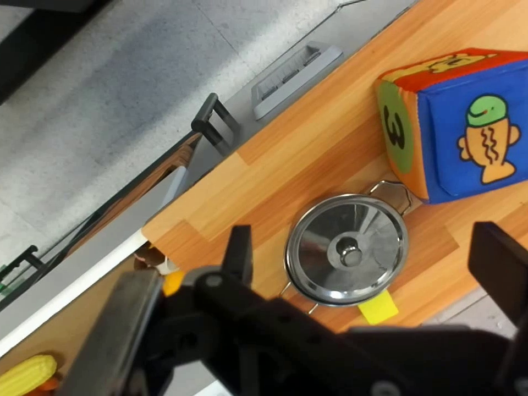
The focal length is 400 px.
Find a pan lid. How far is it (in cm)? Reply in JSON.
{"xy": [347, 240], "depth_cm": 33.8}
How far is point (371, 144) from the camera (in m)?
0.329
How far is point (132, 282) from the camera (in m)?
0.112
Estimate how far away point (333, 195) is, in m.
0.325
